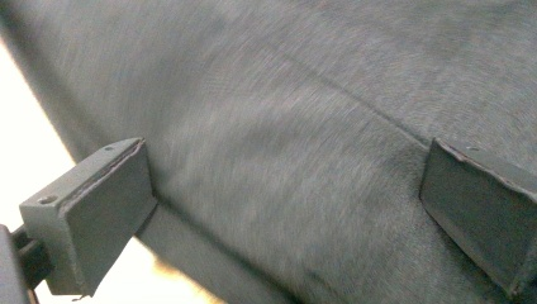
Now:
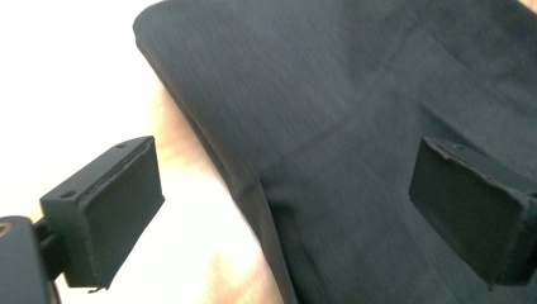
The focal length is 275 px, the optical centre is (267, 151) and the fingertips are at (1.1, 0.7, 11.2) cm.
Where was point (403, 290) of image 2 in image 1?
[312, 283]
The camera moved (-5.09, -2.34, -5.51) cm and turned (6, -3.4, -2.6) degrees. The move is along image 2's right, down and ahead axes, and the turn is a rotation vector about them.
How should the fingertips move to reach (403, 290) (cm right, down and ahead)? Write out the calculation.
In image 1: (312, 283)
Lens distortion: small
Without the rotation = (312, 283) rotated by (-6, 3.4, 2.6) degrees = (325, 325)
Shift in x = 325 - 403 = -78 px
Pixels from centre = 325 - 267 = 58 px
Depth = (focal length × move right - pixels from centre × move ahead) / shift = (275 × (-5.09) - 58 × (-5.51)) / (-78) = (-1399.75 - (-319.58)) / (-78) = -1080.17 / (-78) = 13.8 cm
Right of the camera = (x - centre x) × depth / focal length = (403 - 267) × 13.8 / 275 = 6.8 cm
Down from the camera = (y - centre y) × depth / focal length = (290 - 151) × 13.8 / 275 = 7.0 cm
From the fingertips = (right, down, depth) - fingertips = (6.8, 7.0, 13.8) - (1.1, 0.7, 11.2) = (5.7, 6.3, 2.6) cm
Is that point where the fingertips would close? no
